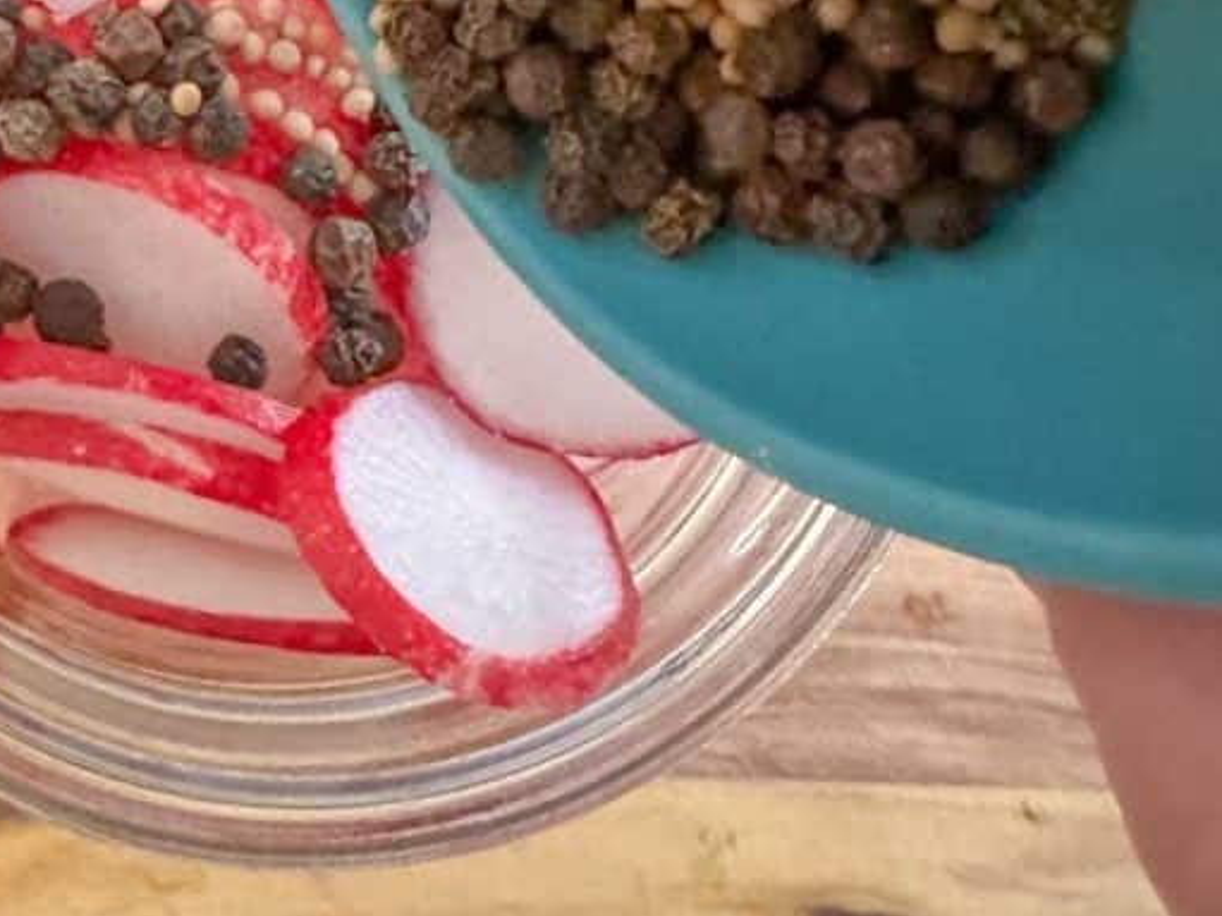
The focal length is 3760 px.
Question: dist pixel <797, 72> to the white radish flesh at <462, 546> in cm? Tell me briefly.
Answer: About 5 centimetres apart.

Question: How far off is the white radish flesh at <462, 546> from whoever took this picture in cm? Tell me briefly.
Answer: Roughly 24 centimetres from the viewpoint.

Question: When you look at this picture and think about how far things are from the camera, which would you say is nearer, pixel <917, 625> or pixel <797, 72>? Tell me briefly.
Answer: Closer: pixel <797, 72>

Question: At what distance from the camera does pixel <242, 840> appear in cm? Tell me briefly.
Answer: It's roughly 23 centimetres from the lens.

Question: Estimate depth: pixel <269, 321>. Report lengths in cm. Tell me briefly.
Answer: 25 centimetres or so.

